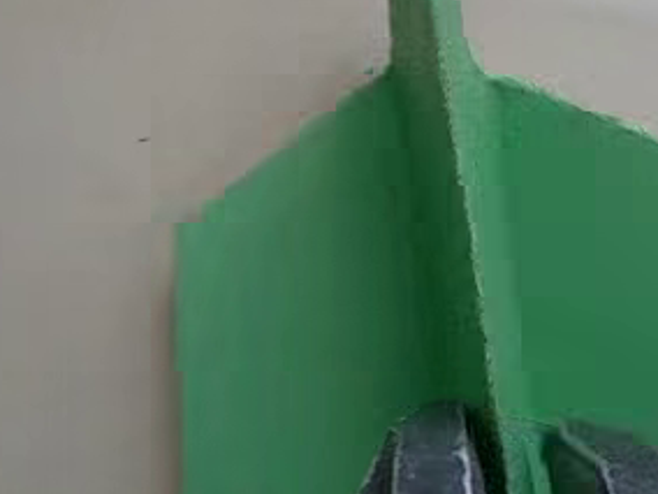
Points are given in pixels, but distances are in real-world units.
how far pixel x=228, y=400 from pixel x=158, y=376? Approximately 12 mm.
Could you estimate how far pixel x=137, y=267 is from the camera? I'd say 141 mm.
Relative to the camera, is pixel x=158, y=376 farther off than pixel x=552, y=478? Yes.
